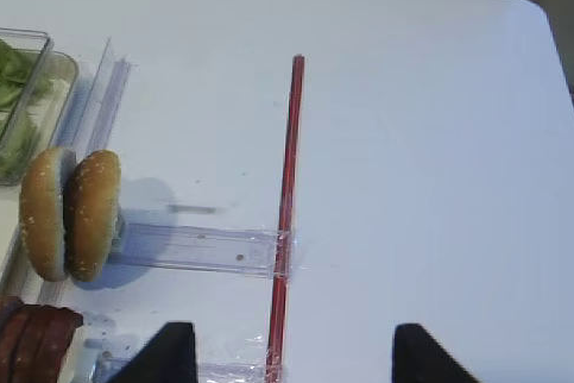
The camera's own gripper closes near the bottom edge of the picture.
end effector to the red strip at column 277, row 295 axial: 28 cm
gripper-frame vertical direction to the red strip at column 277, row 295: down
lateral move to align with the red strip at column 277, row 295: left: 1 cm
